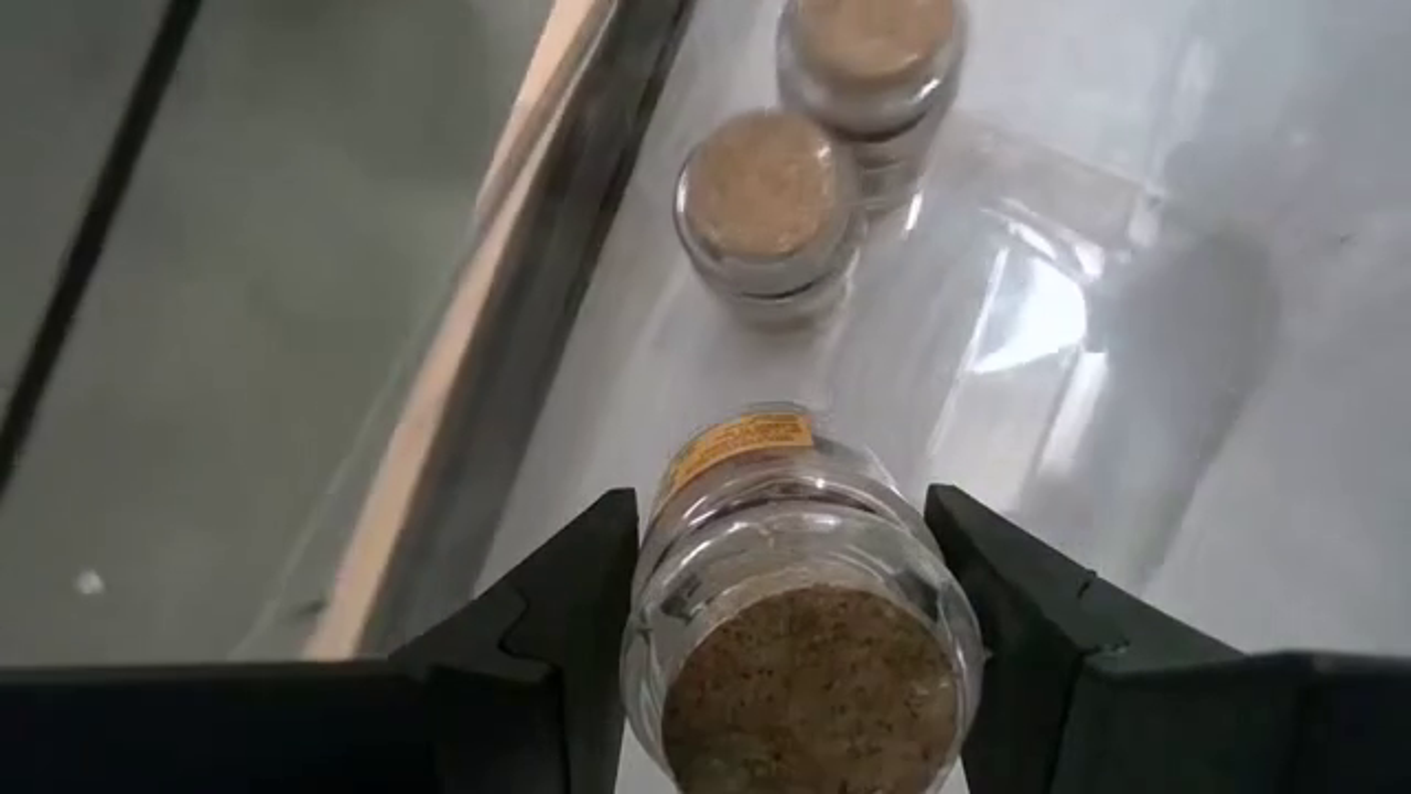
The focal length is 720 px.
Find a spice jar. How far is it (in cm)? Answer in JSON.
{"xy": [801, 640], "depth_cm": 6.7}
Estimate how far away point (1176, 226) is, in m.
0.183
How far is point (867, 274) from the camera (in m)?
0.196
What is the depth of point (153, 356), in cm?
128.1
